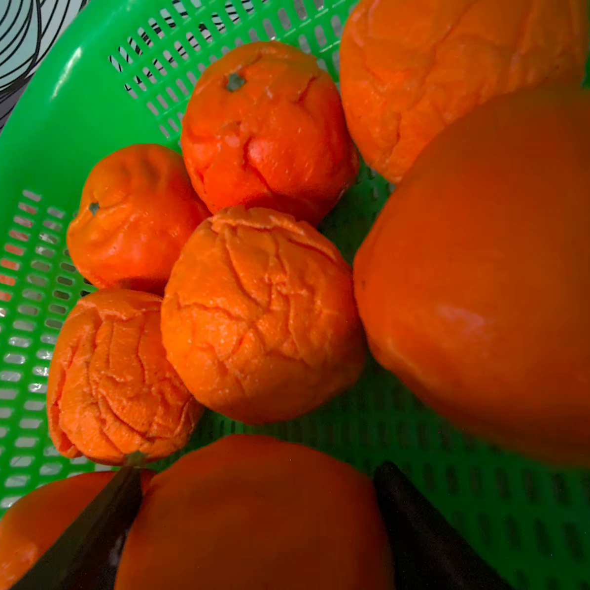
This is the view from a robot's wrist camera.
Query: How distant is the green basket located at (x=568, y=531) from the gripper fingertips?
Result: Roughly 84 millimetres.
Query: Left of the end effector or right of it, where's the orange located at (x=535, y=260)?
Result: Right.
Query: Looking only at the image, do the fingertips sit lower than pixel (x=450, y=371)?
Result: Yes.
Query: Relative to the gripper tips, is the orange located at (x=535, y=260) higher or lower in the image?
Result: Higher.
